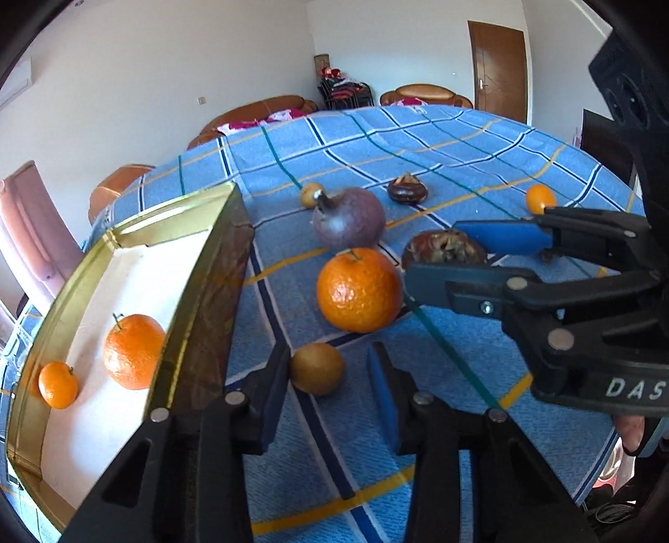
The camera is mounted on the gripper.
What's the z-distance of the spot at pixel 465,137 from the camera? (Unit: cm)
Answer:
around 35.8 cm
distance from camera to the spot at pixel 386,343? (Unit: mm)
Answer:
around 130 mm
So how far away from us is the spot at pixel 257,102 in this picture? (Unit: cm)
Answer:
around 242.6 cm
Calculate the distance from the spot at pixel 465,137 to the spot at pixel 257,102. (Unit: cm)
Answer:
around 304.0 cm
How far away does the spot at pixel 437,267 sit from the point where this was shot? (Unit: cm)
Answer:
around 8.8 cm
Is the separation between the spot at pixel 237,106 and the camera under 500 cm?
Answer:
yes
